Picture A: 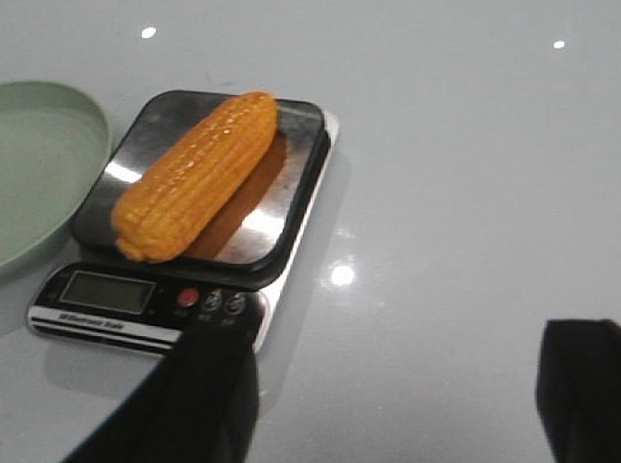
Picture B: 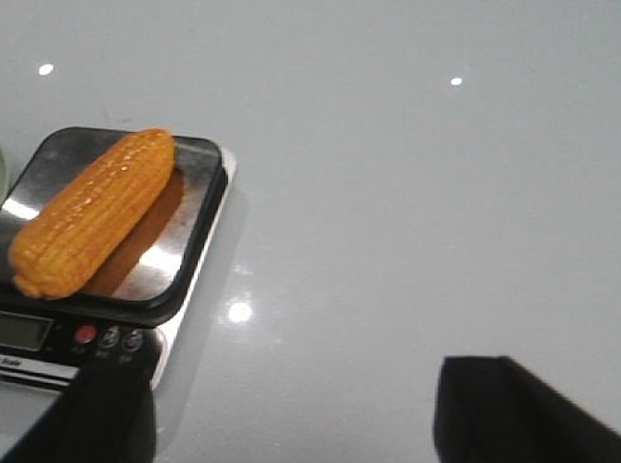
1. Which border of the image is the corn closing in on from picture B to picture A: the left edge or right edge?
Right edge
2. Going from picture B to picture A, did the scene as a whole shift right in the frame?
Yes
